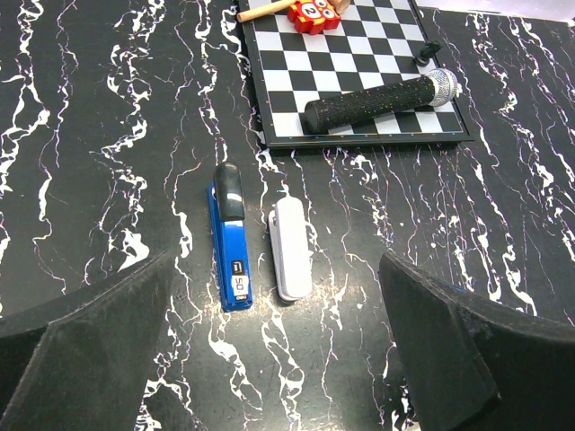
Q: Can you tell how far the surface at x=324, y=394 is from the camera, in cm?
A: 35.8
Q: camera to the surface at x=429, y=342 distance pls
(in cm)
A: 9.9
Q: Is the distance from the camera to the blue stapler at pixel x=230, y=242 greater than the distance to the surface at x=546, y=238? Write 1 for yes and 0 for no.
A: 0
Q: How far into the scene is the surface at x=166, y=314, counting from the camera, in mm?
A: 354
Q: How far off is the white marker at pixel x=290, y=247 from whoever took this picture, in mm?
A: 362
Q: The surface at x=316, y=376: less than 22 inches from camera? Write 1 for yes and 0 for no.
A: 1
